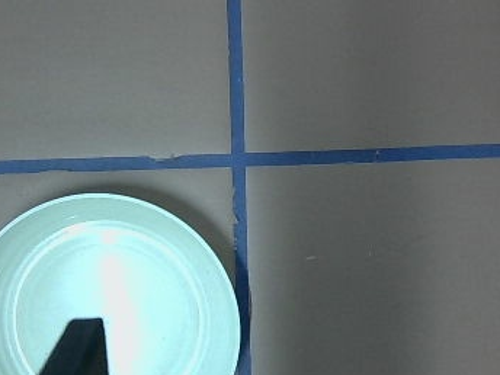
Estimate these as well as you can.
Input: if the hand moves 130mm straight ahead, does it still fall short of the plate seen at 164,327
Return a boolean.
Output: True
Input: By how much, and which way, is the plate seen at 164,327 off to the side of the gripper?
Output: 8.7cm to the left
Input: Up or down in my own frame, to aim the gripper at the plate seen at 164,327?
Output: Down
